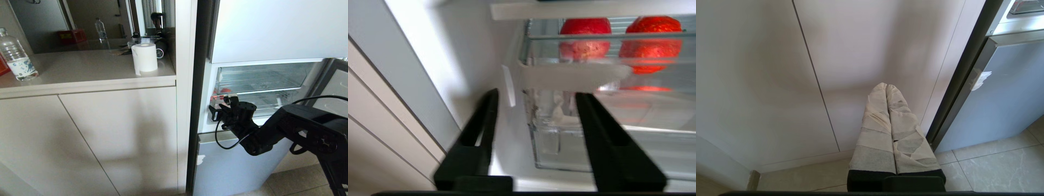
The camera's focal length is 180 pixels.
1. How far from the camera would you say point (782, 166) is? Use m. Reply in plain English.
1.032 m.
2. What depth would a depth sensor at the camera report for point (886, 47)? Use m. Reply in plain English.
Roughly 0.553 m from the viewpoint.
3. what's the real distance point (989, 163) to the pale cabinet door at pixel (764, 68)
Use m. Reply in plain English.
approx 1.323 m
